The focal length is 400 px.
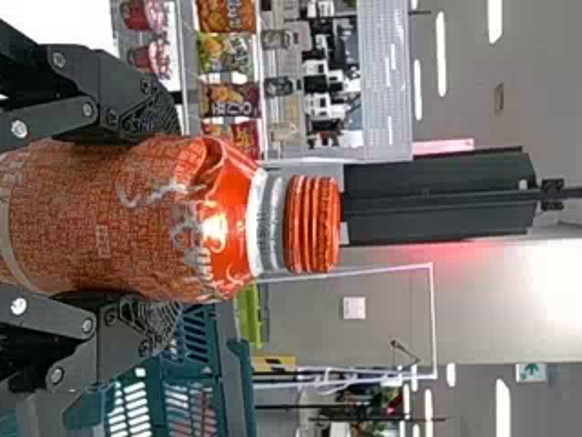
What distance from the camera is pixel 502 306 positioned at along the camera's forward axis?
6.886 feet

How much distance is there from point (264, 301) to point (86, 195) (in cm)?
208.1

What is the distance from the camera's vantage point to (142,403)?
1.993 ft

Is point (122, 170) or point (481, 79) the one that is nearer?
point (122, 170)

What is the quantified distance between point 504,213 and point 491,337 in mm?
1030

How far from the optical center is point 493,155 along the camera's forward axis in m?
1.461

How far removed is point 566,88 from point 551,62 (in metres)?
0.313

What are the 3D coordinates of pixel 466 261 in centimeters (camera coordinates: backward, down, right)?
(-211.4, 23.8, 97.5)

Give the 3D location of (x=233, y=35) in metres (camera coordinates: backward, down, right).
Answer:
(-1.530, -0.704, -0.218)

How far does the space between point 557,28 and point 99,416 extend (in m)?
3.581

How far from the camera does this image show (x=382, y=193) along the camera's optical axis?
1.437 m

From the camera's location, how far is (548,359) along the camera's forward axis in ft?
6.814

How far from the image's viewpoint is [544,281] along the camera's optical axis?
6.740 feet

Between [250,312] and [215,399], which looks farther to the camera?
[250,312]

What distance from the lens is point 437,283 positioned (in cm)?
215.1

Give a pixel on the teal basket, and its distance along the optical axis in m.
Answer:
[233,383], 0.567 m

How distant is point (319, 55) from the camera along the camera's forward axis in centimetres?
845.8

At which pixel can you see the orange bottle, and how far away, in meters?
(108, 213), 0.134 meters

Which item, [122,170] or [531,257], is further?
[531,257]
